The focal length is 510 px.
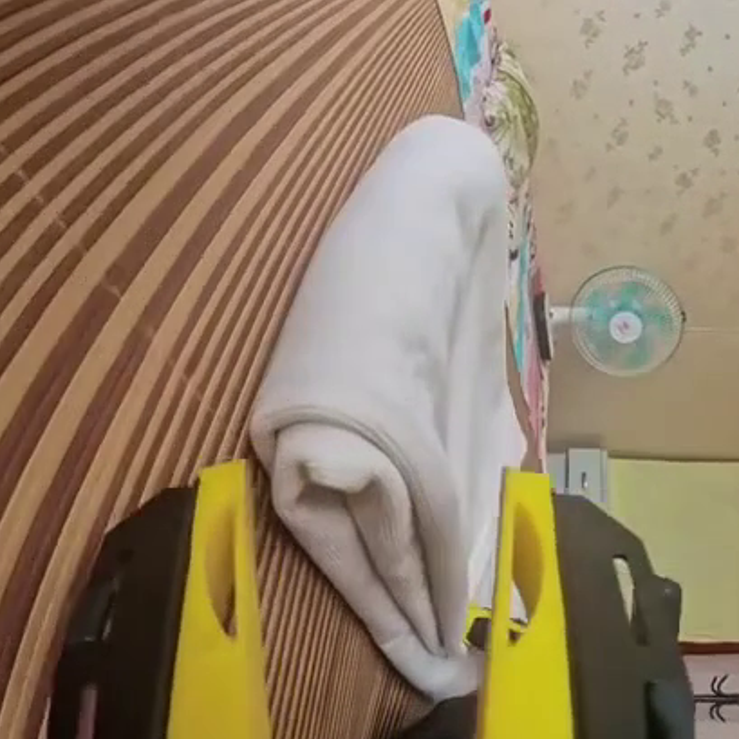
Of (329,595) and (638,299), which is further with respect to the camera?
(638,299)

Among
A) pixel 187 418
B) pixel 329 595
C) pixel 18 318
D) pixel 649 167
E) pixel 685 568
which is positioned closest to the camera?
pixel 18 318

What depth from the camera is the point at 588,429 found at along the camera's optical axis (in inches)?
98.20

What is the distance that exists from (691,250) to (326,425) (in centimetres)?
193.5

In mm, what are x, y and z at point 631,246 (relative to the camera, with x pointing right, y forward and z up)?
(938, 1698, 479)

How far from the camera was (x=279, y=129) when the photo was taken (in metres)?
0.252

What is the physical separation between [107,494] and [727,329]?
231.2cm

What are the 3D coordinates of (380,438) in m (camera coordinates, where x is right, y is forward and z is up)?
(0.004, 0.172, -0.023)

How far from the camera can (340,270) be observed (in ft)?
0.729

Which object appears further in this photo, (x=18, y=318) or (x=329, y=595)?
(x=329, y=595)

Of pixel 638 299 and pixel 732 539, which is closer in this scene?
pixel 638 299

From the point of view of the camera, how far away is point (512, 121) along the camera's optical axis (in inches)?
45.10

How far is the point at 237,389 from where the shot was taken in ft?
0.671

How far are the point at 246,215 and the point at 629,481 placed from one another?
278.6cm

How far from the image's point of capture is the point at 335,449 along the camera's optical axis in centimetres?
16.7

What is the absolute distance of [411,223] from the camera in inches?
10.15

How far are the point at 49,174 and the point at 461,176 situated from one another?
24.9 cm

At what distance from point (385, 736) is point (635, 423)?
2464 millimetres

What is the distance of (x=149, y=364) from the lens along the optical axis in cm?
16.2

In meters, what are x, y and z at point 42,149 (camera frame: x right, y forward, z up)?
(-0.093, 0.125, 0.068)

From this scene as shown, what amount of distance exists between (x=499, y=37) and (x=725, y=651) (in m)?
2.862

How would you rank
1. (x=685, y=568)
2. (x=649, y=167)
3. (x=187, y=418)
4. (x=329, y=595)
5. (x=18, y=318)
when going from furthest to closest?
(x=685, y=568) > (x=649, y=167) > (x=329, y=595) > (x=187, y=418) > (x=18, y=318)

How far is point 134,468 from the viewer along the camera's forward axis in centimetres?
15.0
